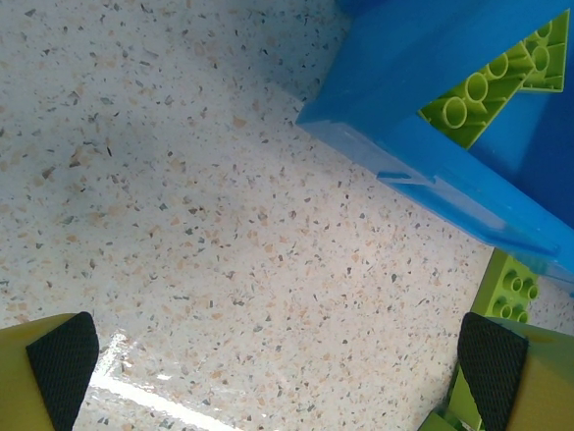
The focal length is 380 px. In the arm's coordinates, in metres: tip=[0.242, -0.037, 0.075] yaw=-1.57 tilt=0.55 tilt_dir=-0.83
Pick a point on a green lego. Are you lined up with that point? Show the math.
Green lego: at (546, 45)
Spot straight below the gripper: (209, 263)
Error right in the image ≈ 0.171 m
Error up in the image ≈ 0.100 m
Image right, in the arm's axes = (cos(yaw), sin(yaw)) = (cos(-1.57), sin(-1.57)) = (0.001, -1.000)
Image up, in the arm's axes = (-sin(yaw), cos(yaw)) = (1.000, 0.001)
Move = error right × image right + error up × image up = 0.171 × (0.001, -1.000) + 0.100 × (1.000, 0.001) = (0.100, -0.171) m
Target = tip + move = (0.242, -0.037) + (0.100, -0.171) = (0.342, -0.208) m
Distance to move = √(0.100² + (-0.171)²) = 0.198 m
Lined up (within 0.02 m)? 0.198 ≥ 0.02, so no
